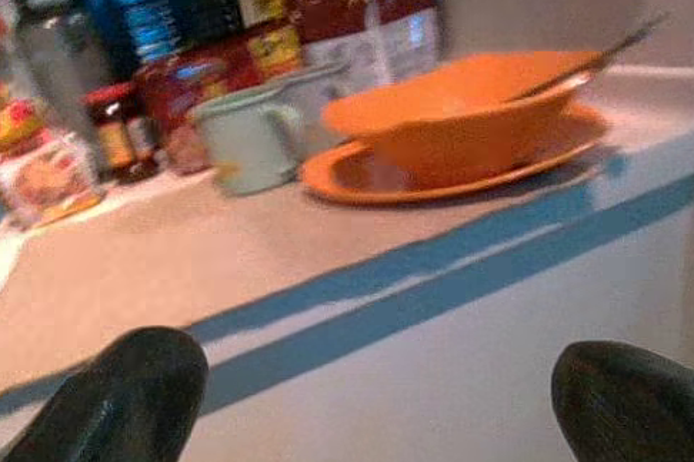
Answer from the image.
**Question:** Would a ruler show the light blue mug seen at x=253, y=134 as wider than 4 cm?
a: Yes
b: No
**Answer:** a

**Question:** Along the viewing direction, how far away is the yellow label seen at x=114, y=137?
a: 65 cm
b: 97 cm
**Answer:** a

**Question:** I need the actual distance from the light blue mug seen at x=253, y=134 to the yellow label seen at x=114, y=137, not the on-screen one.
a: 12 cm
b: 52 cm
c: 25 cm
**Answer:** c

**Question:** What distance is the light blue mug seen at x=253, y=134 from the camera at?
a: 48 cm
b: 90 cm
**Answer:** a

